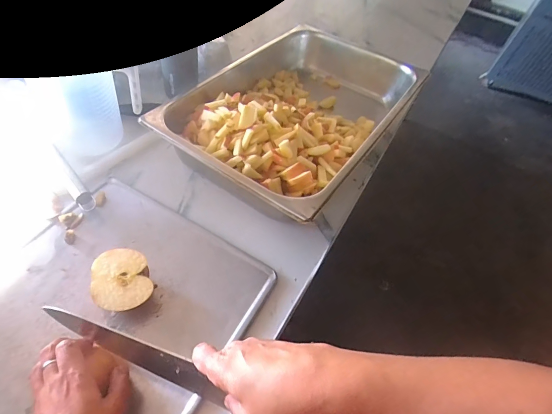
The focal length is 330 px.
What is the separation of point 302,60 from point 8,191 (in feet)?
2.198

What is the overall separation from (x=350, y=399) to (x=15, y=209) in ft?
1.708

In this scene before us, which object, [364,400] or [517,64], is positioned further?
[517,64]

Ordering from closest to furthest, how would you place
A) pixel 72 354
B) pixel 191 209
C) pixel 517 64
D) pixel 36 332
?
pixel 72 354 → pixel 36 332 → pixel 191 209 → pixel 517 64

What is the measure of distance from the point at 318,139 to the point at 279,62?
325mm

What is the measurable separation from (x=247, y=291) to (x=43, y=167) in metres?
0.402

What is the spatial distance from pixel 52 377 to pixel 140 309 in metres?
0.132

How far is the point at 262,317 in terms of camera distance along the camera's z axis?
44.3cm

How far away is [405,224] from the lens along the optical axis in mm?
1621

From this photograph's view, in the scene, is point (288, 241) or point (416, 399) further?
point (288, 241)

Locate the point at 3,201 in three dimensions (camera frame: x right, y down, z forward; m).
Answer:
(-0.422, -0.009, 0.475)

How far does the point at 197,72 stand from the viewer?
27.16 inches

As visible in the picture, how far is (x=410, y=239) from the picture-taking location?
1611 mm

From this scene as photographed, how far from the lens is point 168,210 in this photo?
51.9 centimetres

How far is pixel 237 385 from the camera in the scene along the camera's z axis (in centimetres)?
27.1

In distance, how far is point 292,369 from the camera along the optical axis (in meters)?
0.270

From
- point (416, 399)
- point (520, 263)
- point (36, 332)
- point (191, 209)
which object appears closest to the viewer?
point (416, 399)

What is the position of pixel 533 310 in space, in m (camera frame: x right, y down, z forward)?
(0.914, 0.368, 1.277)

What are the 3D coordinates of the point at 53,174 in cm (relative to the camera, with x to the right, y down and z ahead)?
(-36.8, -5.4, 51.7)

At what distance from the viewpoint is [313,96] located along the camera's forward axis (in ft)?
2.706

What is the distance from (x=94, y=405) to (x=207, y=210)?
0.312 meters

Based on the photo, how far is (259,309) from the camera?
446 mm

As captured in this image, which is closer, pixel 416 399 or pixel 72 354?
pixel 416 399
